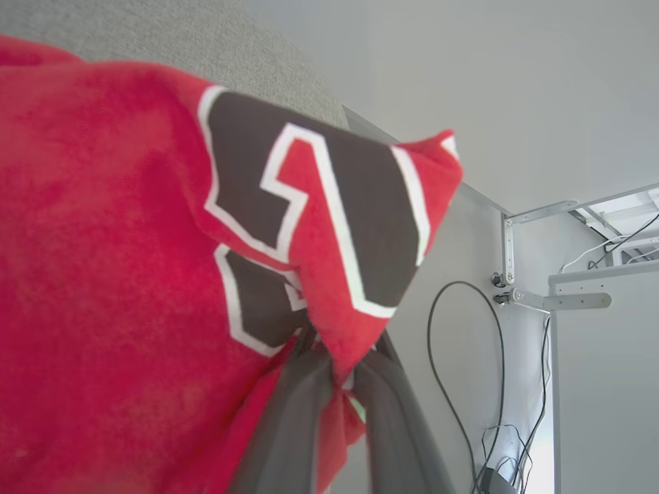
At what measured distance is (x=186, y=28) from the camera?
9.04 inches

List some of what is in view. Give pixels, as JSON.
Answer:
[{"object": "garment", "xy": [38, 274]}]

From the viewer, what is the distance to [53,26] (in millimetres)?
176

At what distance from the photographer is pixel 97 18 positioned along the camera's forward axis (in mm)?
192

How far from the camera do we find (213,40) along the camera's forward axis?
0.238 metres

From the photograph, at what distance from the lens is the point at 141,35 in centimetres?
20.6

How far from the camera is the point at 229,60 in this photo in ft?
0.778
